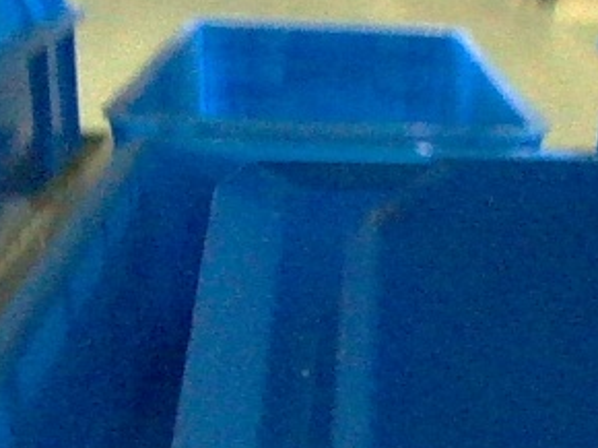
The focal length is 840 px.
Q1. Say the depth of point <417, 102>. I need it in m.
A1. About 0.970 m.

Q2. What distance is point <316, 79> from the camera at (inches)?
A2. About 38.1 in.

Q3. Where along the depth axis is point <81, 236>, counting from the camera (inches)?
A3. About 16.1 in.

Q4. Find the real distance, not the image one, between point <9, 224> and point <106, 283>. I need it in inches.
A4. About 14.8 in.

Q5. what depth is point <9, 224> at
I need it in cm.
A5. About 77.9 cm.

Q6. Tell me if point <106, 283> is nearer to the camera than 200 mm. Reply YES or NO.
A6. NO.

